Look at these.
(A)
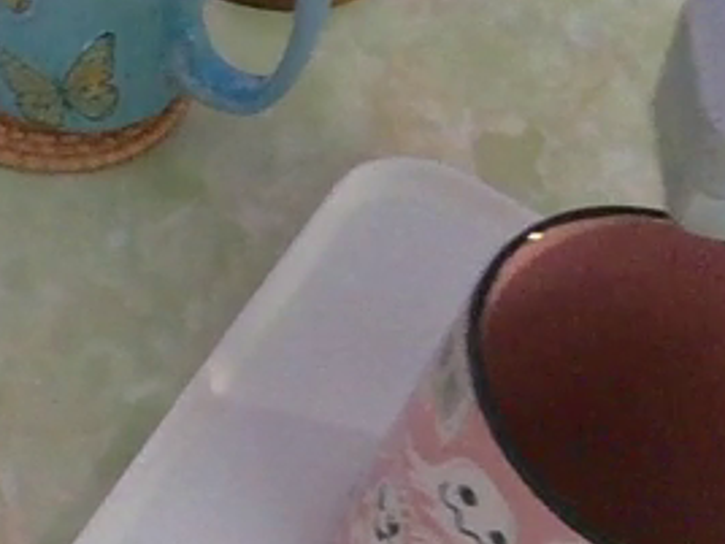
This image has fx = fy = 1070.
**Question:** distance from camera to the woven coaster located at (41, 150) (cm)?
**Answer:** 35.6 centimetres.

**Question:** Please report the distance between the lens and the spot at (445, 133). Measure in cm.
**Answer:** 41.8 centimetres.

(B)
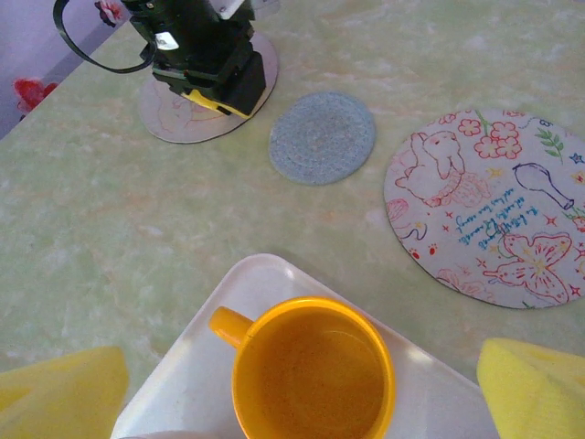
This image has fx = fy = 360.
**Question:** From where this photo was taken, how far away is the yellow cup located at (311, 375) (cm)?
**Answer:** 25.7 centimetres.

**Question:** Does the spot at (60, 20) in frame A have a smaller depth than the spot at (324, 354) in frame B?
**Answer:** No.

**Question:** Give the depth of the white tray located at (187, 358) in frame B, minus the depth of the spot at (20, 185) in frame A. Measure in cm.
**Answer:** -6.3 centimetres.

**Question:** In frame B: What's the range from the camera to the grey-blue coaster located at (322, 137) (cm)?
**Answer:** 35.0 centimetres.

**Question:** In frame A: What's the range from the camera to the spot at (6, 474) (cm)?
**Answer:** 28.9 centimetres.

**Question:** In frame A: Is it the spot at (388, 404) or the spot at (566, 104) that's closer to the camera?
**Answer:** The spot at (388, 404).

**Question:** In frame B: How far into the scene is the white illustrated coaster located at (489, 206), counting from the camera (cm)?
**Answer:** 28.7 centimetres.

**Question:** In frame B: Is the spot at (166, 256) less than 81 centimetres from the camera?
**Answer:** Yes.

